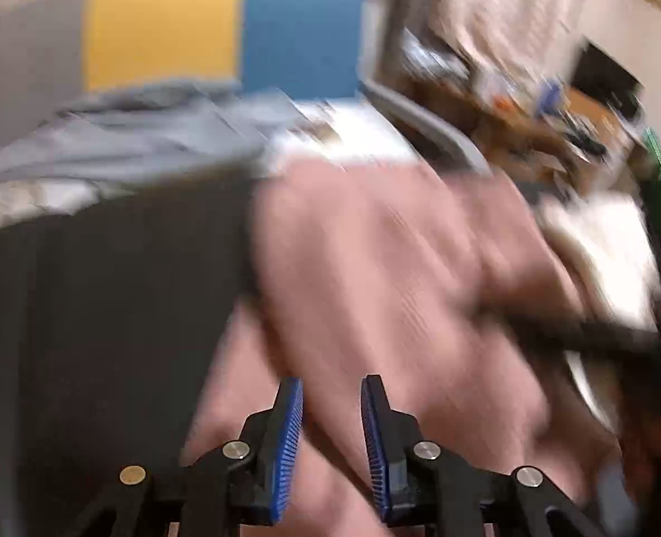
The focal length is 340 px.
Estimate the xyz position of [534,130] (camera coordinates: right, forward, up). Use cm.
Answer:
(72.5, 100.2, 50.8)

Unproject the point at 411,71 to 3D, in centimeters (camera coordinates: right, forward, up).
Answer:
(29.7, 110.3, 73.8)

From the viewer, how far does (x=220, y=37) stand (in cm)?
67.1

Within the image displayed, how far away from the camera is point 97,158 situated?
505mm

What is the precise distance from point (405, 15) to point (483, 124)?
494 mm

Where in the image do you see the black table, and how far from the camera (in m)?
(61, 323), 0.191 m

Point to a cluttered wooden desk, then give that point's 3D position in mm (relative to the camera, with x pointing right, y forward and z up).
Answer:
[532,121], at (782, 1086, 589)

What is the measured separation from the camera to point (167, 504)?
58mm

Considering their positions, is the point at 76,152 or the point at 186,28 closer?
the point at 76,152

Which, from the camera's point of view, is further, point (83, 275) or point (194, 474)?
point (83, 275)

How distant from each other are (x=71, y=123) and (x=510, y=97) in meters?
1.45

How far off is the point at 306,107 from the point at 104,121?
0.47m

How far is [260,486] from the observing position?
0.213ft

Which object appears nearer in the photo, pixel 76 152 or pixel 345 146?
pixel 76 152

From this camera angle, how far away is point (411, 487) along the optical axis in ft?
0.21

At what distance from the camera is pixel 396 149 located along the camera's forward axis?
749mm

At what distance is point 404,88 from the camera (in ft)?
4.05

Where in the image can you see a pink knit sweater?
(395, 267)

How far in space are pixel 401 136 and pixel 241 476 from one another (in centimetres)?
84.1

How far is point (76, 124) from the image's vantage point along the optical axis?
0.52m
